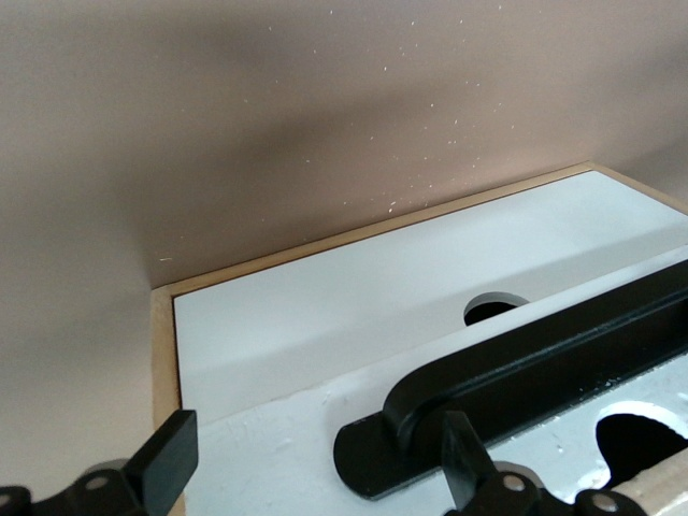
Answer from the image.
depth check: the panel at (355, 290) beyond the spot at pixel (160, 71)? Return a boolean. True
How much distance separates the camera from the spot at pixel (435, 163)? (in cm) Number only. 28.4
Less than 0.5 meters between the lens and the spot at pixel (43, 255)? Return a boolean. True
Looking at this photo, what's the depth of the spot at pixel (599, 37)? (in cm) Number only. 27.8
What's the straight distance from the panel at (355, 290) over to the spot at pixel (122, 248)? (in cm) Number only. 13.4
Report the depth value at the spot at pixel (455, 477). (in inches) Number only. 5.1
